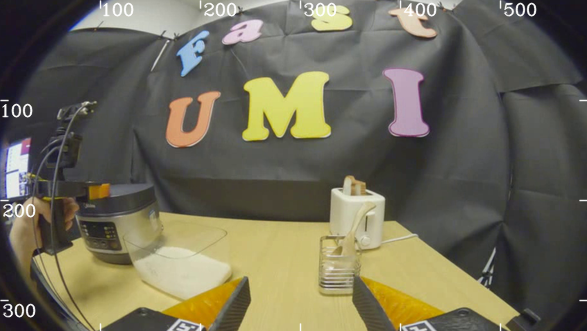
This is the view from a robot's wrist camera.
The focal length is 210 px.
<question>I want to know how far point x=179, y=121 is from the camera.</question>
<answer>94.1cm</answer>
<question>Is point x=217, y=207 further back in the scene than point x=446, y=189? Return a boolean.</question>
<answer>True</answer>
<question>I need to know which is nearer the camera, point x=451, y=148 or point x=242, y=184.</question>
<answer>Point x=451, y=148</answer>
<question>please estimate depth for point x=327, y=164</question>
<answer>74.6cm</answer>
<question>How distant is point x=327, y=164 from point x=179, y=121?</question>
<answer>76.6cm</answer>
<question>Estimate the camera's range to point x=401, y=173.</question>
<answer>69.8cm</answer>
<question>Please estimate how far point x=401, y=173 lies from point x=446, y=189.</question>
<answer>19.4cm</answer>
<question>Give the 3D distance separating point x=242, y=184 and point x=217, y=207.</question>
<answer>18.4cm</answer>
